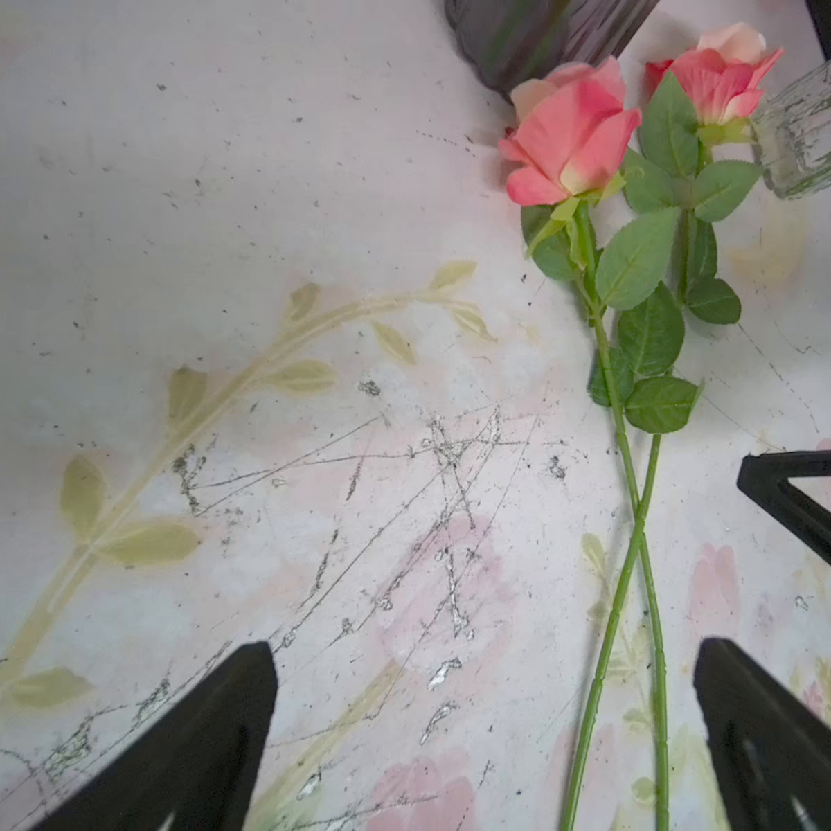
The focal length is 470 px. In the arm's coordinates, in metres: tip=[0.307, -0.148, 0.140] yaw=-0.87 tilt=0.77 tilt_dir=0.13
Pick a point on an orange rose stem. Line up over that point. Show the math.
Orange rose stem: at (584, 220)
Going straight down, the gripper lands at: (353, 570)
Error right in the picture ~ 0.111 m
Error up in the picture ~ 0.167 m
Picture right, in the arm's axes = (cos(yaw), sin(yaw)) = (cos(-0.87), sin(-0.87)) = (0.645, -0.764)
Picture up, in the arm's axes = (-sin(yaw), cos(yaw)) = (0.764, 0.645)
Move = error right * picture right + error up * picture up = 0.111 * (0.645, -0.764) + 0.167 * (0.764, 0.645) = (0.199, 0.023) m
Goal = tip + move = (0.307, -0.148) + (0.199, 0.023) = (0.506, -0.125) m
Length of the move = sqrt(0.199**2 + 0.023**2) = 0.200 m
Lined up already (within 0.02 m)? 0.200 >= 0.02, so no
